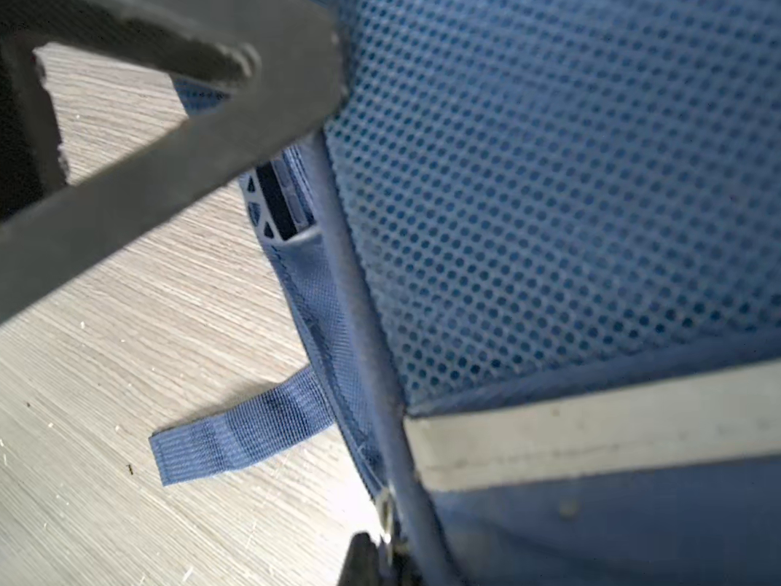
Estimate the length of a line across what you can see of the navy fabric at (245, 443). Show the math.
Actual size ≈ 2.5 cm
Edges: (231, 409), (254, 463)
Size in pixels = √((254 − 231)² + (463 − 409)²) = 59 px
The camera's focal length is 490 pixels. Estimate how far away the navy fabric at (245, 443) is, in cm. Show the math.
Distance = focal length × actual size / size in pixels = 490 × 2.5 / 59 = 20.8 cm
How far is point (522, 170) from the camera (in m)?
0.064
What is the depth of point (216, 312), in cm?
22.8
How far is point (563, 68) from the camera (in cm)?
6.1
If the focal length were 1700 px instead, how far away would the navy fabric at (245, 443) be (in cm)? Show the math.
Distance = focal length × actual size / size in pixels = 1700 × 2.5 / 59 = 72.0 cm
